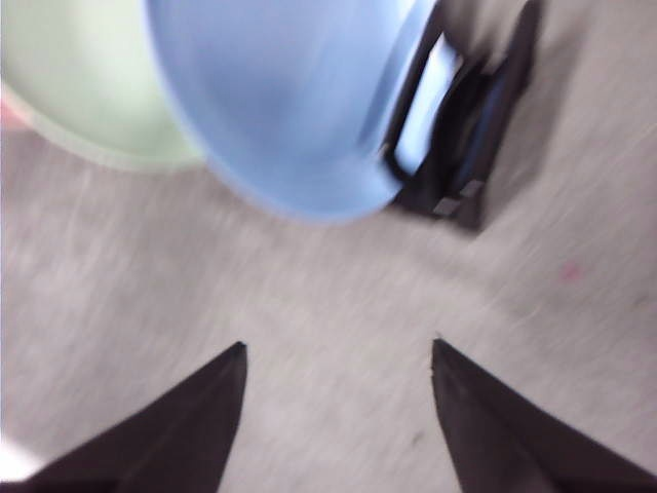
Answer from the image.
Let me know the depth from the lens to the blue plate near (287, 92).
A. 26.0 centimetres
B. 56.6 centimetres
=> A. 26.0 centimetres
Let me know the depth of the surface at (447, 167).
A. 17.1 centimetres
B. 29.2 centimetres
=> B. 29.2 centimetres
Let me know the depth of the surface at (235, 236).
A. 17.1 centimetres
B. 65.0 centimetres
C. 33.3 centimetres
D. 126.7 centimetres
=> C. 33.3 centimetres
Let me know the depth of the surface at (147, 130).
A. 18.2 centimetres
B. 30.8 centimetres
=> B. 30.8 centimetres
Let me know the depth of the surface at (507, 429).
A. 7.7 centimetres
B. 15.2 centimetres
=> A. 7.7 centimetres
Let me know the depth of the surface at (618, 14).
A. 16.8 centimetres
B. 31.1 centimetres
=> B. 31.1 centimetres
